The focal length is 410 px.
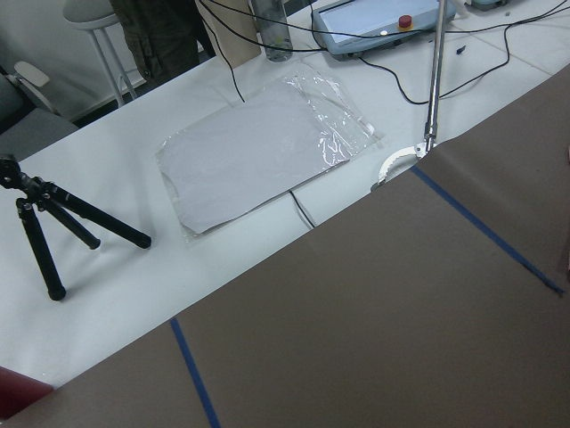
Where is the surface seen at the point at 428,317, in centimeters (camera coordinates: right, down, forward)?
(16.8, 11.9, 48.6)

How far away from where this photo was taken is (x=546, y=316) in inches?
18.07

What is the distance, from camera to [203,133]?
91.1 cm

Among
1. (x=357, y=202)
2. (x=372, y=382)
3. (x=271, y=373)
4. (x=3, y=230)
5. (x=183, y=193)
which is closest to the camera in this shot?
(x=372, y=382)

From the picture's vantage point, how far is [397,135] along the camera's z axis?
799 millimetres

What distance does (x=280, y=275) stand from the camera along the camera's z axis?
56.0 centimetres

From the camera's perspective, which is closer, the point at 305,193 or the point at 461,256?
the point at 461,256

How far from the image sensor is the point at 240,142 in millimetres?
868

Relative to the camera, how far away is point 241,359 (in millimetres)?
505

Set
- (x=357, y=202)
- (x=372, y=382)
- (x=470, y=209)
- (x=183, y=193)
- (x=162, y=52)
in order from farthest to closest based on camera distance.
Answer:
(x=162, y=52) → (x=183, y=193) → (x=357, y=202) → (x=470, y=209) → (x=372, y=382)

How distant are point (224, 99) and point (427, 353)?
73.4 cm

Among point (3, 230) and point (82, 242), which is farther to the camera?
point (3, 230)

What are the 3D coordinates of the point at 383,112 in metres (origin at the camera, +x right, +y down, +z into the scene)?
(0.199, -0.210, 0.842)

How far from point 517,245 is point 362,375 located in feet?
0.822

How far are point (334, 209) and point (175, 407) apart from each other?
0.402 meters

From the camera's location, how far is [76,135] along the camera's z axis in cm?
102.0

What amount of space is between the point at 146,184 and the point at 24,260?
278mm

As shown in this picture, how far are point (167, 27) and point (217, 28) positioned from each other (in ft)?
1.327

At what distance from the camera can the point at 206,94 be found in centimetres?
100.2

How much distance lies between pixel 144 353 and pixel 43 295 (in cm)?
34.2

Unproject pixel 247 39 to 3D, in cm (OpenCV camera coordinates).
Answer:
(-9.3, -42.9, 100.7)

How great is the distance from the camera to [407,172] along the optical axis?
0.610 metres

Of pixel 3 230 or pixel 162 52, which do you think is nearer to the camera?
pixel 3 230
